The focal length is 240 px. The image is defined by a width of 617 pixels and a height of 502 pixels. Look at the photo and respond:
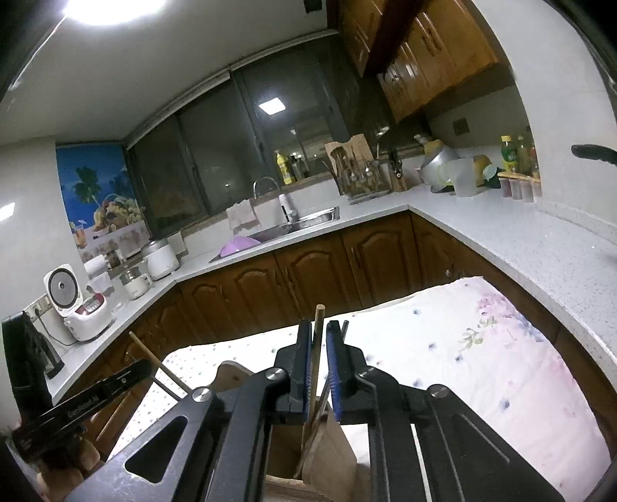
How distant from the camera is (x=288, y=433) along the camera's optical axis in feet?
0.590

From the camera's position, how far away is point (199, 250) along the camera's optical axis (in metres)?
1.848

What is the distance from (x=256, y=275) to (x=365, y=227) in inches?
24.46

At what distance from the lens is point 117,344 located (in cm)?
79.8

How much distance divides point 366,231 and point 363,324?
0.756m

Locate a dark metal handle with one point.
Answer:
[344, 328]

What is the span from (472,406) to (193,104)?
2447 millimetres

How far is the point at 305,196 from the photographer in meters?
1.601

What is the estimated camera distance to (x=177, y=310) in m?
1.285

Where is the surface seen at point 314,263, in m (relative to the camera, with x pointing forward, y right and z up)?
(1.205, 0.007, 0.010)

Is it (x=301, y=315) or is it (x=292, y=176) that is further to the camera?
(x=292, y=176)

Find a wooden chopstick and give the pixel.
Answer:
[319,328]

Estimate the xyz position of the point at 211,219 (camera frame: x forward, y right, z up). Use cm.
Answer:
(175.8, -81.1, 36.3)

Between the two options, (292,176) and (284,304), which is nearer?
(284,304)

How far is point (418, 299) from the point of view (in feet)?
1.404

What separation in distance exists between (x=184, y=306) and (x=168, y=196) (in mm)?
1174

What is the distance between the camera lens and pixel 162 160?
5.753 feet

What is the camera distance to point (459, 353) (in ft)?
0.939
